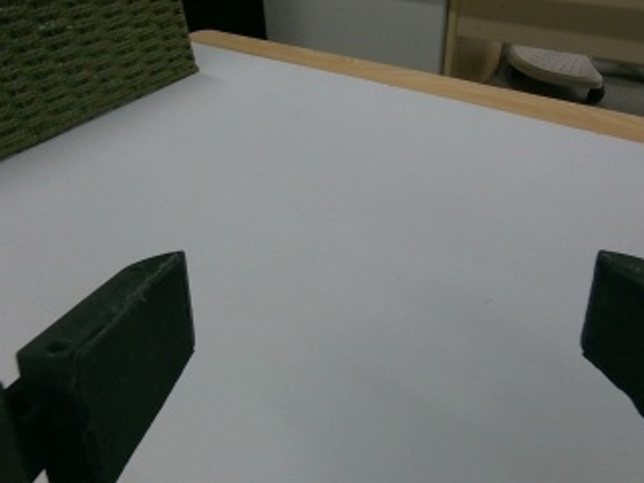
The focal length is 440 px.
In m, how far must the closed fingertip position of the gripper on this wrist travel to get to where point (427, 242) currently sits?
0.168

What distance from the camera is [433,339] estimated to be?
0.719ft

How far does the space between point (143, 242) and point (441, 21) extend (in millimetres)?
1361

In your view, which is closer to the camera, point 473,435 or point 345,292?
point 473,435

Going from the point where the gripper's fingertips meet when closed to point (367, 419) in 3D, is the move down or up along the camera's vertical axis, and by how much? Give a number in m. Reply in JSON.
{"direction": "down", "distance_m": 0.072}

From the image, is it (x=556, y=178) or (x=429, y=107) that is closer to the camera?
(x=556, y=178)

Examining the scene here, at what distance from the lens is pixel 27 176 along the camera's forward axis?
37.2cm

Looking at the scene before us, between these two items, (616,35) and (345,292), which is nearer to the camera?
(345,292)

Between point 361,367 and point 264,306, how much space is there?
0.215 ft

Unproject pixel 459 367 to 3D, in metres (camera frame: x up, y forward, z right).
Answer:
(-0.060, 0.206, 0.066)

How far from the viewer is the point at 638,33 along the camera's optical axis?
1102 mm

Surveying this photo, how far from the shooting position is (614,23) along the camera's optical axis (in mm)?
1122

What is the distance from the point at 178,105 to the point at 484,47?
1.531 meters

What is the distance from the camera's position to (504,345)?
212 mm

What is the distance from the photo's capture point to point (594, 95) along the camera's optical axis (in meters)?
1.605

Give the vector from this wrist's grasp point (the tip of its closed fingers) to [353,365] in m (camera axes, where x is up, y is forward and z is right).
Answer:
(-0.054, 0.101, 0.000)

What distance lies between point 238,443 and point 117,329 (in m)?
0.141

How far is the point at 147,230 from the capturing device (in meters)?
0.305

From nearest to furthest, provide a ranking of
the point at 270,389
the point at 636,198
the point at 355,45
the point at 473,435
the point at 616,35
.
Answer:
the point at 473,435, the point at 270,389, the point at 636,198, the point at 616,35, the point at 355,45

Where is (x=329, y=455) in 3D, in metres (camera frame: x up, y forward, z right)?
(-0.090, 0.183, 0.003)

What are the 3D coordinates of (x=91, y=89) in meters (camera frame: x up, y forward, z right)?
(0.146, 0.430, -0.220)

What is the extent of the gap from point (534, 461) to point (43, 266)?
0.297 metres

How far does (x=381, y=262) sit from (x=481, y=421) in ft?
0.349

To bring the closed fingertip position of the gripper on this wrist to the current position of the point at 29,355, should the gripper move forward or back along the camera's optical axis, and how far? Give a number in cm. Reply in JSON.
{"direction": "back", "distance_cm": 5.0}

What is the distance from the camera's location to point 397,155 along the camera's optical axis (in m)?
0.349

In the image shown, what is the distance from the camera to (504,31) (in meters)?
1.306

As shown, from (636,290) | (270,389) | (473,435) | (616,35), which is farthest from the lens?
(616,35)
